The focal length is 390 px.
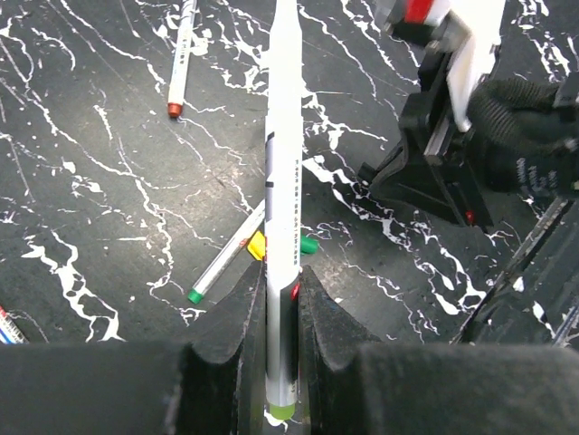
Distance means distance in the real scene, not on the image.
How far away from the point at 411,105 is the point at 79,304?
0.792ft

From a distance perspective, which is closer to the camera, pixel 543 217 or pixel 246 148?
pixel 246 148

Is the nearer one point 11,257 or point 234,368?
point 234,368

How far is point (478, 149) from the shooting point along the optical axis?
0.195 m

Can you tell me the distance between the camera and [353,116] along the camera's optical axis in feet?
1.083

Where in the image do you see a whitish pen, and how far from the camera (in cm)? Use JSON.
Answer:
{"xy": [284, 163], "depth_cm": 10.2}

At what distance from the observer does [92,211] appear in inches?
10.62

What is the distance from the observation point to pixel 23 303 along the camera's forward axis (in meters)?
0.252

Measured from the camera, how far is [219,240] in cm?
28.8

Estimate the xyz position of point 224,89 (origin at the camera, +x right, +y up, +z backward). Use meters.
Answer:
(-0.050, 0.100, -0.306)

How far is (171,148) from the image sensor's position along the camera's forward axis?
28.9cm

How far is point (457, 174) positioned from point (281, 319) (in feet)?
0.454

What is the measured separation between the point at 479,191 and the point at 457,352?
0.193 metres

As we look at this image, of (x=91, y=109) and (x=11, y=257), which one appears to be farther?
(x=91, y=109)

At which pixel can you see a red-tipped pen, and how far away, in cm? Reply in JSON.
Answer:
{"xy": [181, 54], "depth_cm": 29.7}

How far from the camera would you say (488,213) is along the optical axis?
0.219 meters

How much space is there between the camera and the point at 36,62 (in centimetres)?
27.4

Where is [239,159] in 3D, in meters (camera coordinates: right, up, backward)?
(-0.038, 0.044, -0.301)

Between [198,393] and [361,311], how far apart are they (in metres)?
0.279
